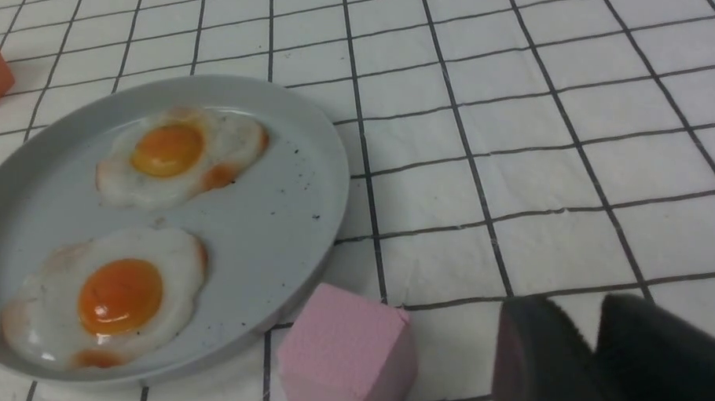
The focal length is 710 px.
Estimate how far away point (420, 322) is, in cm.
27.3
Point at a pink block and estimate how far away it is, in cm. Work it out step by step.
Pixel: (346, 362)
Edge pixels: (287, 332), (408, 390)
Size in the image = √((408 - 287)² + (390 - 332)²) = 134 px
Physical size ≈ 4.7 cm
Depth = focal length · physical size / size in the image = 710 · 4.7 / 134 = 24.9 cm
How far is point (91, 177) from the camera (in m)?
0.375
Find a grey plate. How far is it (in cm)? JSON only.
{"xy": [273, 229], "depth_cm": 32.2}
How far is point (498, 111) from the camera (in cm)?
34.9
